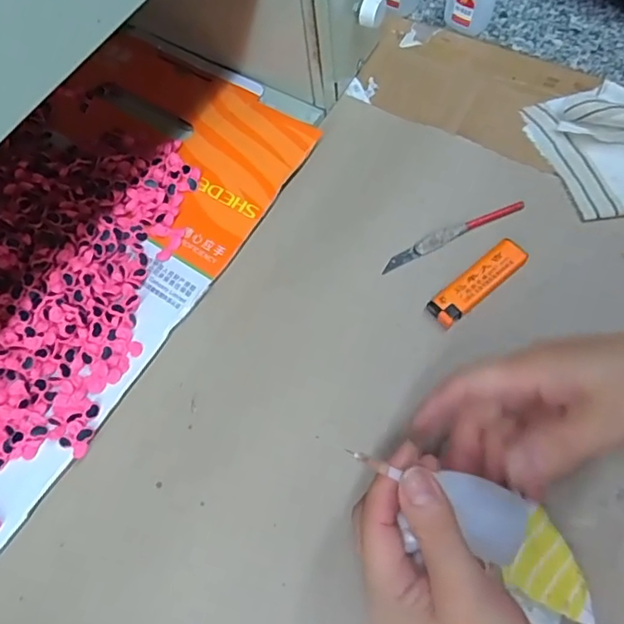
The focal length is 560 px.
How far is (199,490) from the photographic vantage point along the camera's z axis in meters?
0.381

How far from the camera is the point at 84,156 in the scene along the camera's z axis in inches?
18.35

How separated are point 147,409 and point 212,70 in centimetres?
31.2

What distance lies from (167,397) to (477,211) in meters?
0.275

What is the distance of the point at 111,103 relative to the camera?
499 mm

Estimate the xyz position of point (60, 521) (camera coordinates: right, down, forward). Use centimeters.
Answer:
(-16.4, 13.4, 37.3)

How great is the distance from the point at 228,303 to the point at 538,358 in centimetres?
22.6

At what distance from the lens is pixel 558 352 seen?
289 mm

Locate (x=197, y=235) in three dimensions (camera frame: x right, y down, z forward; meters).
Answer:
(-0.091, -0.062, 0.438)

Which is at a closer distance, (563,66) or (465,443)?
(465,443)

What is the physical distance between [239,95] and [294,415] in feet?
0.933

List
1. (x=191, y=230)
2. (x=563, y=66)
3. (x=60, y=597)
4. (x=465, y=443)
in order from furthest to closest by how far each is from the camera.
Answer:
(x=563, y=66), (x=191, y=230), (x=60, y=597), (x=465, y=443)

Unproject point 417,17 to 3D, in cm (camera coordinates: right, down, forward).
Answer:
(10.7, -29.9, 53.7)

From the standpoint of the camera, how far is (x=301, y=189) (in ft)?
1.470

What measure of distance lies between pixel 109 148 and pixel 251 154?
4.99 inches

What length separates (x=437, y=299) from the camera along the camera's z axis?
40.2cm

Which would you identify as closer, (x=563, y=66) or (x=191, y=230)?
(x=191, y=230)

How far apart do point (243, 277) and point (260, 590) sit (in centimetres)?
20.8

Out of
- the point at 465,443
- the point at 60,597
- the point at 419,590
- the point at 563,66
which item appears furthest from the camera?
the point at 563,66

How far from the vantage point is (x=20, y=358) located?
401 mm

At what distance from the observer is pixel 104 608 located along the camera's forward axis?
36.2 cm

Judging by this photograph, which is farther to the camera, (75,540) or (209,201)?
(209,201)

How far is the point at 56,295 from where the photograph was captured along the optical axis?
1.335 feet
